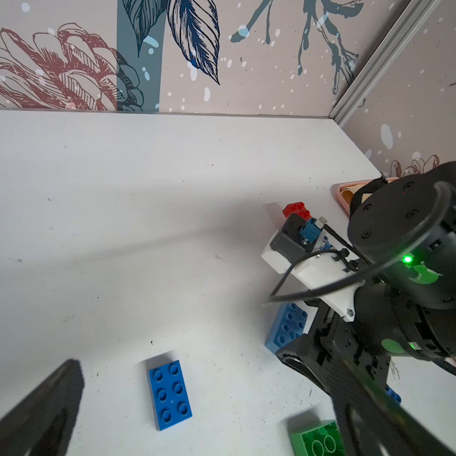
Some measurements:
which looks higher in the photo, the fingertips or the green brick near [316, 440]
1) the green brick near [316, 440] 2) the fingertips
2) the fingertips

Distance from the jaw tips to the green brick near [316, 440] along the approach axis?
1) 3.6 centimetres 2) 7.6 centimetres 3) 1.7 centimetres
2) 7.6 centimetres

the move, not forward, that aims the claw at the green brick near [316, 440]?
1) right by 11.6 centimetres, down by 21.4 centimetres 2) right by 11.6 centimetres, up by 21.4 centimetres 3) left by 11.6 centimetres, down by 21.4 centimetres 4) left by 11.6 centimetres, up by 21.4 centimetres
1) right by 11.6 centimetres, down by 21.4 centimetres

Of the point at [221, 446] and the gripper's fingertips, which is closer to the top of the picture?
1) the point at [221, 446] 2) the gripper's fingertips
2) the gripper's fingertips

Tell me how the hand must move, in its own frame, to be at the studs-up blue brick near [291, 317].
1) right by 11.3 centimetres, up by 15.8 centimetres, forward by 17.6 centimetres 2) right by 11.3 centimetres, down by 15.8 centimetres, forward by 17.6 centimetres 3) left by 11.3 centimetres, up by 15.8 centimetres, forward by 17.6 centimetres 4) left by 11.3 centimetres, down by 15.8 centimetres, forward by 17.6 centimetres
2) right by 11.3 centimetres, down by 15.8 centimetres, forward by 17.6 centimetres

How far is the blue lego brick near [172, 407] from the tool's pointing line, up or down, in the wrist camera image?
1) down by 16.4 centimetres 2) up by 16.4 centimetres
1) down by 16.4 centimetres

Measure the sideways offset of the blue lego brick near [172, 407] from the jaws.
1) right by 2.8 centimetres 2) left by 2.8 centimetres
2) left by 2.8 centimetres

